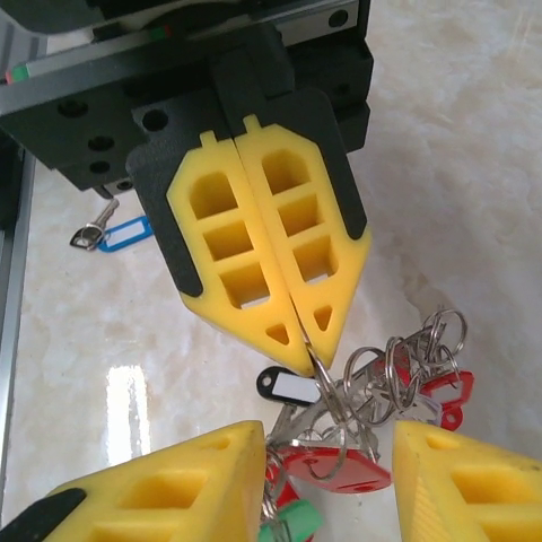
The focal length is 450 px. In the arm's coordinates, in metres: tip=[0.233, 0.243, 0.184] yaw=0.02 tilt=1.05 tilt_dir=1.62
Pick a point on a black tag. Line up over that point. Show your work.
Black tag: at (288, 385)
Going straight down, the gripper lands at: (340, 524)
Offset right in the picture ≈ -0.030 m
Offset up in the picture ≈ 0.076 m
Picture right, in the arm's axes = (cos(yaw), sin(yaw)) = (cos(0.02), sin(0.02)) = (1.000, 0.020)
Picture up, in the arm's axes = (-sin(yaw), cos(yaw)) = (-0.020, 1.000)
Move = offset right × picture right + offset up × picture up = -0.030 × (1.000, 0.020) + 0.076 × (-0.020, 1.000) = (-0.032, 0.075) m
New position = tip + move = (0.233, 0.243) + (-0.032, 0.075) = (0.201, 0.318) m
Distance to move = √((-0.032)² + 0.075²) = 0.082 m
Already lined up (within 0.02 m)? 0.082 ≥ 0.02, so no
